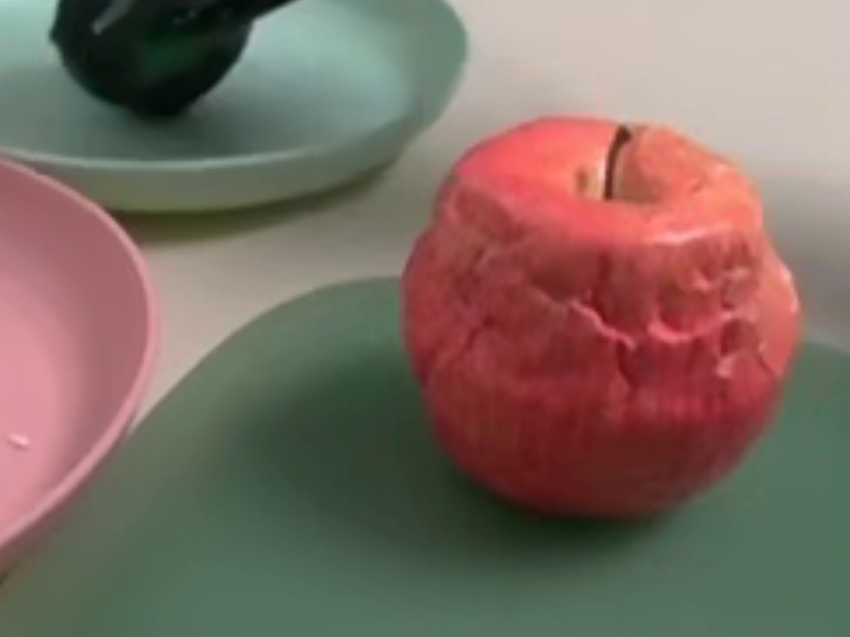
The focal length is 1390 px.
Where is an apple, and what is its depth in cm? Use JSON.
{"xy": [599, 299], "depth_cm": 24.1}
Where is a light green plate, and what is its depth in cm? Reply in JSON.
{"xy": [351, 71], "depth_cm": 45.8}
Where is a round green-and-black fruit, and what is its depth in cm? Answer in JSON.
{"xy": [155, 78], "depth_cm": 40.6}
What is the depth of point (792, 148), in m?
0.427
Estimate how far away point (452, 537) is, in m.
0.271
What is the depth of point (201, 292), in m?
0.347
